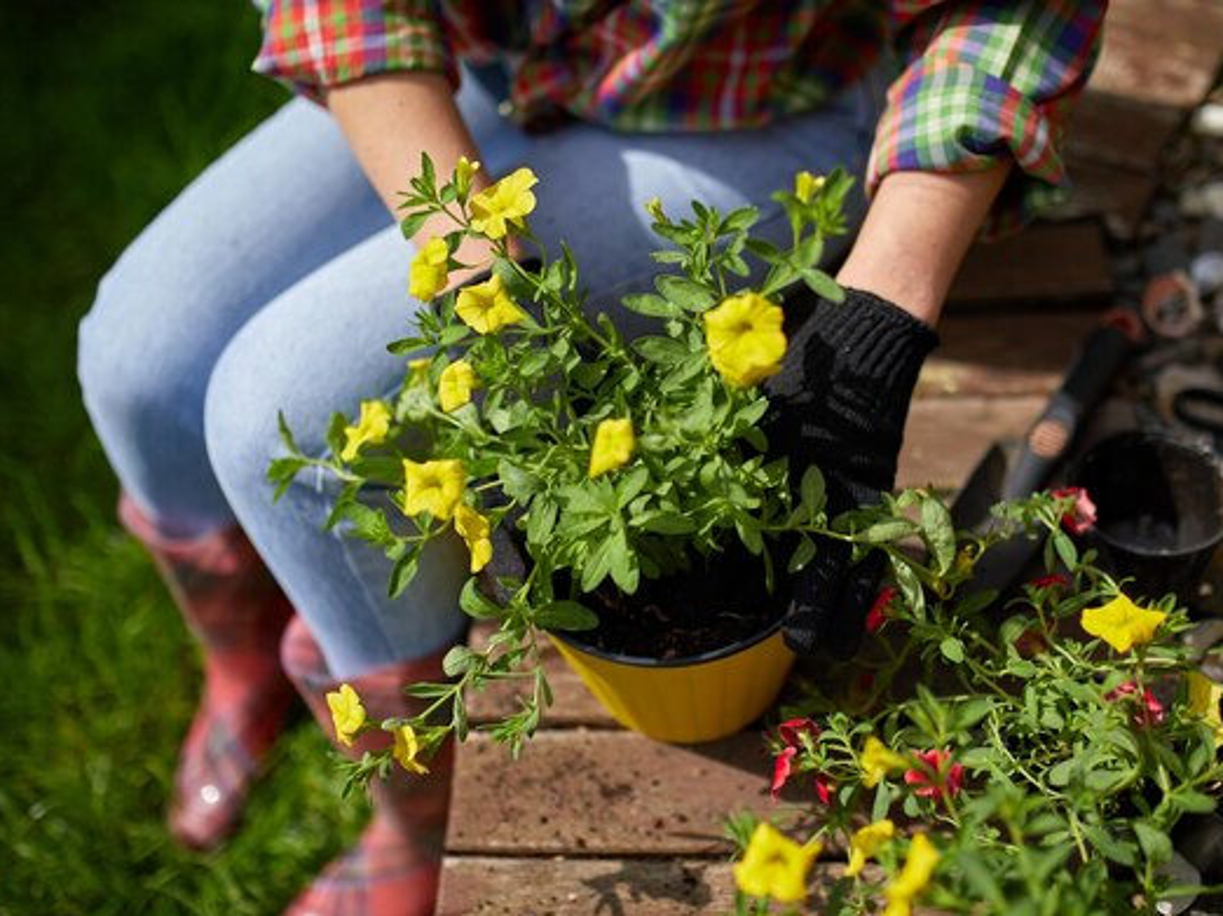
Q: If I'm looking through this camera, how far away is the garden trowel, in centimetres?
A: around 123.1 centimetres
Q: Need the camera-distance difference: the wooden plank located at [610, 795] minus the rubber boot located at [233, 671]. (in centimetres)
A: around -24.1 centimetres
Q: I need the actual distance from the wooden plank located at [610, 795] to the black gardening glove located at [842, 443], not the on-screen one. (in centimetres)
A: around 27.3 centimetres
